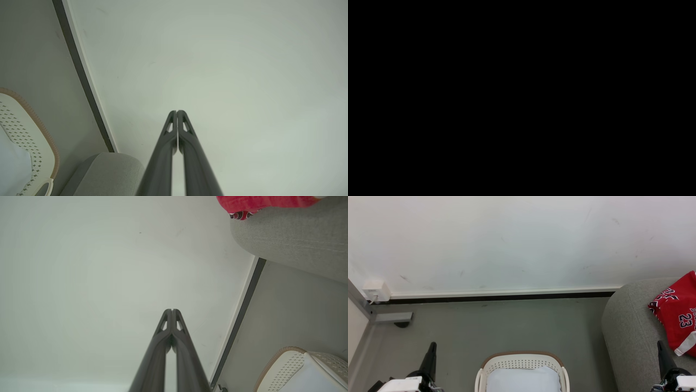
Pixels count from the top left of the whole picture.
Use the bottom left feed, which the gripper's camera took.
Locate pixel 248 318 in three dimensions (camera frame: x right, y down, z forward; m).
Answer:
(0.424, 0.077, 0.745)

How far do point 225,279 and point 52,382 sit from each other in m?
1.39

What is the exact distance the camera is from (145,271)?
61.7 centimetres

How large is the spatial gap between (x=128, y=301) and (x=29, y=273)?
1.485 feet

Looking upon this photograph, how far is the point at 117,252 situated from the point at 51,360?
33.64 inches

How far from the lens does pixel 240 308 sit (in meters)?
0.73

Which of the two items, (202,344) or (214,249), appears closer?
(214,249)

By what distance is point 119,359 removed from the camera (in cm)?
87.7

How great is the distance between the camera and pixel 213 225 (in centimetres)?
54.5

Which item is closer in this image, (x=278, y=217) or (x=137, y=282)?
(x=278, y=217)

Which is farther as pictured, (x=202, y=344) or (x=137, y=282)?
(x=202, y=344)

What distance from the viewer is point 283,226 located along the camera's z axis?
0.18 meters

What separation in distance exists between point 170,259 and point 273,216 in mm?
442

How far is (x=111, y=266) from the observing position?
59.6 cm

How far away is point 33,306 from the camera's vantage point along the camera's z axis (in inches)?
25.49

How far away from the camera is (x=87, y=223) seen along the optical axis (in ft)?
1.67

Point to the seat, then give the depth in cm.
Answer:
(293, 242), 17.9 cm

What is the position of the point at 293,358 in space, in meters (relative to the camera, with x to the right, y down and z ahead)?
(0.364, 0.165, 0.386)
